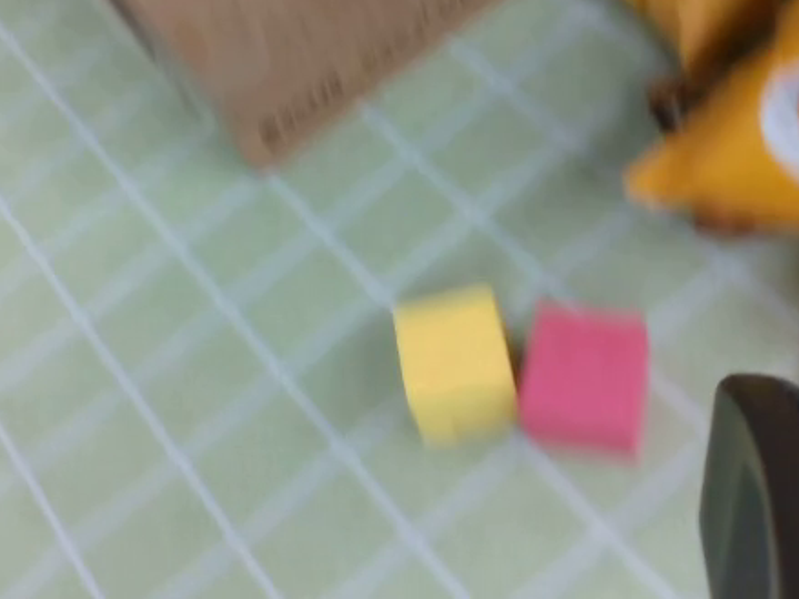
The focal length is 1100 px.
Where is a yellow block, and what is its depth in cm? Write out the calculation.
Location: (455, 361)
Endpoints: (401, 377), (507, 354)
Size in pixels = √((507 - 401)² + (377 - 354)²) = 108 px
Physical size ≈ 3.6 cm
Depth = focal length · physical size / size in pixels = 1100 · 3.6 / 108 = 36.7 cm
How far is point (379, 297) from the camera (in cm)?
41.9
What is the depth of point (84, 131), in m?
0.500
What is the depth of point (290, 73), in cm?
41.6
